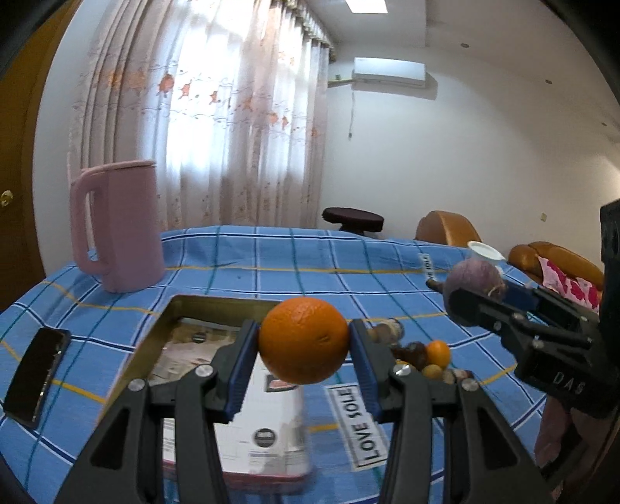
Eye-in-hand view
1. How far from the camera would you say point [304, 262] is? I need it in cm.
46.6
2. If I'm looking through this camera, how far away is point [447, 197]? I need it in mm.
2135
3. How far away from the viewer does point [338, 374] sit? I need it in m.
0.227
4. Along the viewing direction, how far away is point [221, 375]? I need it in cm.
7.4
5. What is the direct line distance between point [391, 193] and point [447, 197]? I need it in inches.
25.3
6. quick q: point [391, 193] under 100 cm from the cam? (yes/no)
no
